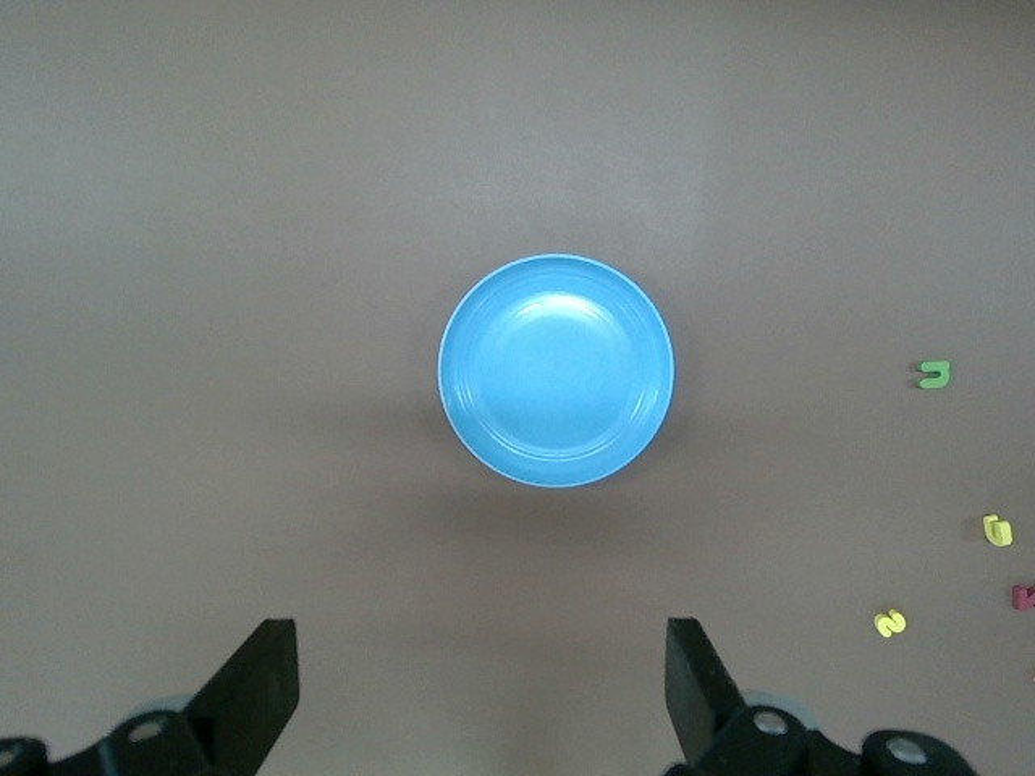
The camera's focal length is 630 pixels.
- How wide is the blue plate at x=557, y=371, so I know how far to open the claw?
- To fit around the blue plate at x=557, y=371, the fingers should spread 19.9 cm.
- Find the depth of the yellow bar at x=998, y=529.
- Along the camera's viewing axis, the yellow bar at x=998, y=529 is 54.7 cm out.
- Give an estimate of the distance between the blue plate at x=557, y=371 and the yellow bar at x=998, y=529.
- A straight line from the blue plate at x=557, y=371 to the yellow bar at x=998, y=529 would be 41.3 cm long.
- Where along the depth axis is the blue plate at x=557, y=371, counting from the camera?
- Relative to the camera, the blue plate at x=557, y=371 sits at a depth of 54.3 cm.
